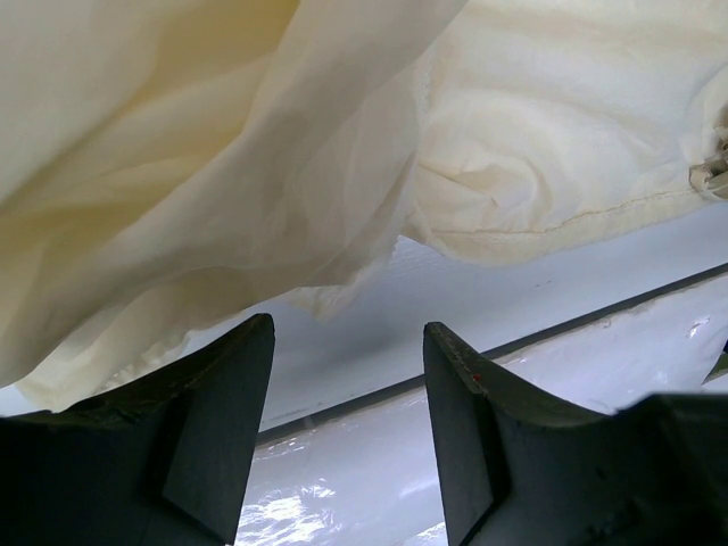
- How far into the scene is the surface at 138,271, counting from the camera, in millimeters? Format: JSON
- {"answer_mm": 140}
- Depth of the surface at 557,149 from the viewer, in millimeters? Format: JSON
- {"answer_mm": 196}
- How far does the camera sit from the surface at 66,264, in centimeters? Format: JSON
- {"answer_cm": 13.3}
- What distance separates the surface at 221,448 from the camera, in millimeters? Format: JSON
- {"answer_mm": 100}
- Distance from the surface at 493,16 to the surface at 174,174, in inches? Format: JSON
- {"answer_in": 4.8}
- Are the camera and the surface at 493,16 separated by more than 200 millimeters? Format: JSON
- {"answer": false}
